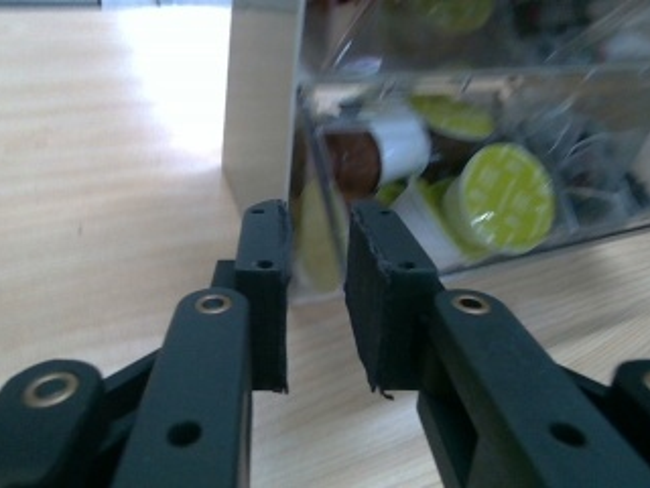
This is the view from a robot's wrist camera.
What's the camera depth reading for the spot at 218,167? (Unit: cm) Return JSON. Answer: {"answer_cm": 31.8}
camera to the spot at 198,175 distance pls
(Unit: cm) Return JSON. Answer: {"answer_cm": 30.9}
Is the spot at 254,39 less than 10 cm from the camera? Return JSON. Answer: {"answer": false}
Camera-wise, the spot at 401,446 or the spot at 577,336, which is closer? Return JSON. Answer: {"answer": "spot at 401,446"}
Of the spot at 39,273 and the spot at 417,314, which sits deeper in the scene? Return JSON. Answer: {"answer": "spot at 39,273"}
